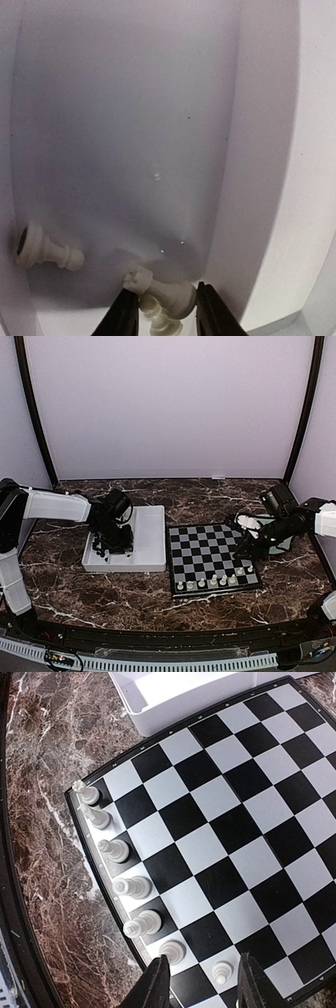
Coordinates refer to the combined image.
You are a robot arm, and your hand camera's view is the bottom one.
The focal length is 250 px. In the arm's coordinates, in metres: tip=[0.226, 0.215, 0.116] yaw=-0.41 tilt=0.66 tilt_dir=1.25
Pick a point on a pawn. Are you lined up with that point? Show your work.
Pawn: pixel (224, 971)
Where the gripper would land if lowered straight down: (212, 935)
Gap right in the picture: about 0.008 m
Gap up in the picture: about -0.029 m
Picture right, in the arm's axes = (cos(yaw), sin(yaw)) = (cos(-0.41), sin(-0.41)) = (0.917, -0.399)
Picture up, in the arm's axes = (-sin(yaw), cos(yaw)) = (0.399, 0.917)
Move = gap right * picture right + gap up * picture up = 0.008 * (0.917, -0.399) + (-0.029) * (0.399, 0.917) = (-0.004, -0.030) m
Target = tip + move = (0.226, 0.215) + (-0.004, -0.030) = (0.222, 0.185) m
Length of the move = sqrt((-0.004)^2 + (-0.030)^2) = 0.030 m
Lined up (within 0.02 m)? 0.030 >= 0.02, so no
